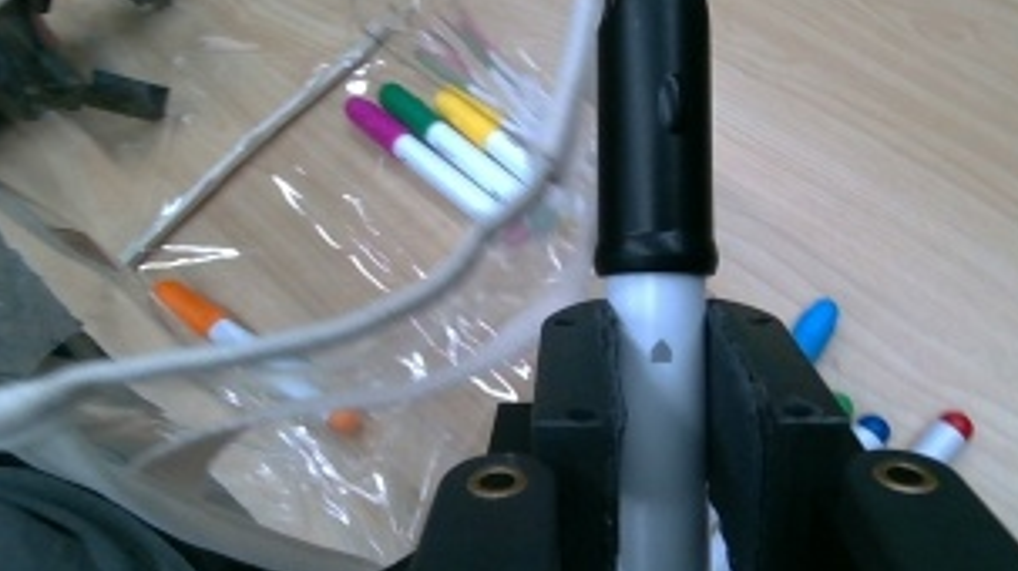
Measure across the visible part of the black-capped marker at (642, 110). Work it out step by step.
True size ≈ 1.8 cm
Edge pixels: (599, 110), (710, 110)
Size in the image = 710 − 599 = 111 px
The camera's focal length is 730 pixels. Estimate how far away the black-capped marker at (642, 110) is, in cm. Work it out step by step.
Distance from the camera = focal length × true size / size in the image = 730 × 1.8 / 111 = 11.8 cm
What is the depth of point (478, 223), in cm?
36.3
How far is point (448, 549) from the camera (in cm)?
6.3
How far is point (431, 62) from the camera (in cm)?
42.1
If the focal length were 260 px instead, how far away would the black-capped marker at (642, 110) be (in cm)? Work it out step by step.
Distance from the camera = focal length × true size / size in the image = 260 × 1.8 / 111 = 4.2 cm
